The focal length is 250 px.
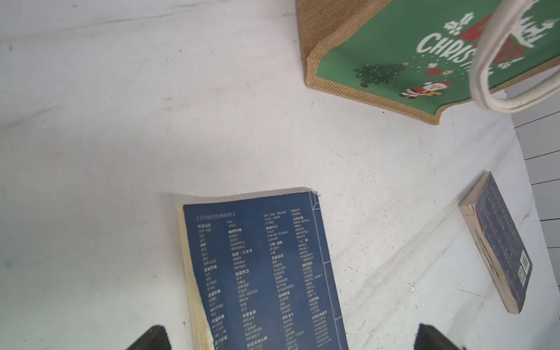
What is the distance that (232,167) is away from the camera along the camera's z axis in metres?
0.223

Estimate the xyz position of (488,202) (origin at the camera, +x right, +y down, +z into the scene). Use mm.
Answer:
(339, 43, 402)

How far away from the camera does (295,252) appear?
0.717 feet

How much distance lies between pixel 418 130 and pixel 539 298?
40.2 cm

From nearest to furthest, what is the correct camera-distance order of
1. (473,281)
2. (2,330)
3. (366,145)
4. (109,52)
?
(2,330) → (109,52) → (366,145) → (473,281)

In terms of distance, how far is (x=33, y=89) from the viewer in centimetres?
17.3

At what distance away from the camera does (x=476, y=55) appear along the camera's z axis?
186mm

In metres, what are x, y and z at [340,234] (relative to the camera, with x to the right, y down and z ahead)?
(0.064, 0.059, 0.261)

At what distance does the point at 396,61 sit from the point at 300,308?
0.242m

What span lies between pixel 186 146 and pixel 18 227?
0.358 feet

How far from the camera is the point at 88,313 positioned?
0.153 m

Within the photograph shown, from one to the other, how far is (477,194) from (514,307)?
0.174 meters

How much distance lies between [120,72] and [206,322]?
0.600ft

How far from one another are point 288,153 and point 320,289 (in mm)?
124

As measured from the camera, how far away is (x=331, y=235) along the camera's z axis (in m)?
0.256

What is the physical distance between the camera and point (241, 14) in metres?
0.271

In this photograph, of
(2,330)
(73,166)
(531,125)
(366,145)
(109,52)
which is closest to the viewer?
(2,330)

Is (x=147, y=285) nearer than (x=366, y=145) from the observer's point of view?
Yes

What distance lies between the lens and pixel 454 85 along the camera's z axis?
0.294 m

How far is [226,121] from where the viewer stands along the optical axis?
0.232m

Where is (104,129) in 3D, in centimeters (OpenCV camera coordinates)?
(-12.4, -3.0, 18.5)

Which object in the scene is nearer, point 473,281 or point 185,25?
point 185,25

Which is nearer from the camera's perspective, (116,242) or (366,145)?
(116,242)
